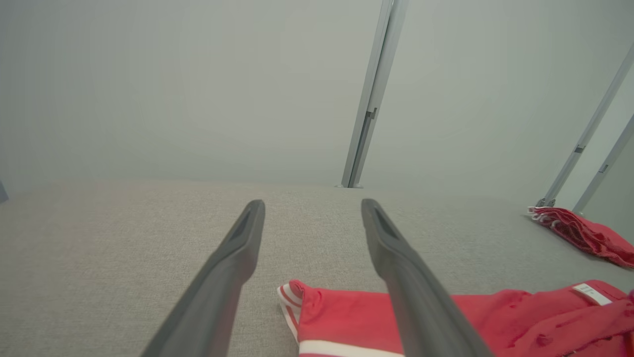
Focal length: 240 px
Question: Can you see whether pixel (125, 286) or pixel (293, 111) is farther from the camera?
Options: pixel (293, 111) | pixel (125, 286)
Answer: pixel (293, 111)

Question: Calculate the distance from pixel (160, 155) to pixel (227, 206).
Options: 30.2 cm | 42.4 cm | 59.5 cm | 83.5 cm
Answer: 42.4 cm

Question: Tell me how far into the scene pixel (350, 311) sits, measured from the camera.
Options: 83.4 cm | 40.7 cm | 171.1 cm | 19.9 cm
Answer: 19.9 cm

